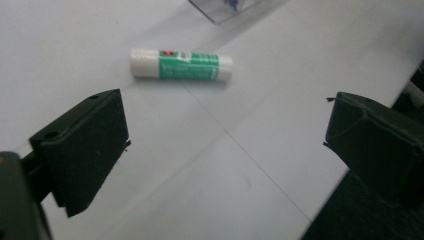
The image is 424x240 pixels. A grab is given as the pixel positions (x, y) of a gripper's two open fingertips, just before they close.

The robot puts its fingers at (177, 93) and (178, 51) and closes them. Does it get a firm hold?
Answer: Yes

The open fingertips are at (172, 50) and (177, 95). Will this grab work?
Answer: Yes

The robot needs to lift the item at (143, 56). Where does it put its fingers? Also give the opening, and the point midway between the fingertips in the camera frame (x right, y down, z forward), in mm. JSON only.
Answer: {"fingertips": [[168, 94], [199, 52]], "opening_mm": 64, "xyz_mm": [-28, -48, 219]}

